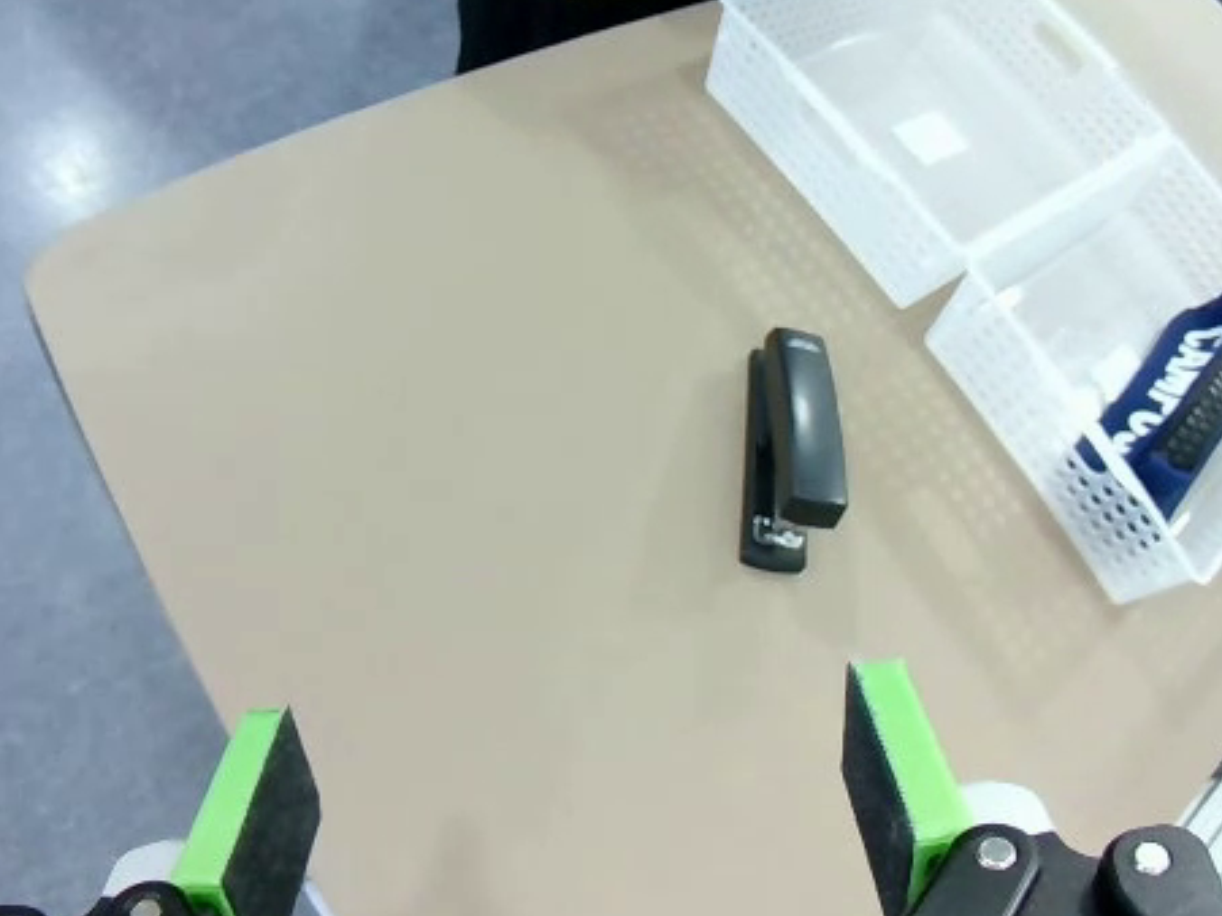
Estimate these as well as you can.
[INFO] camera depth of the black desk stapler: 421 millimeters.
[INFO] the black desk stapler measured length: 117 millimeters.
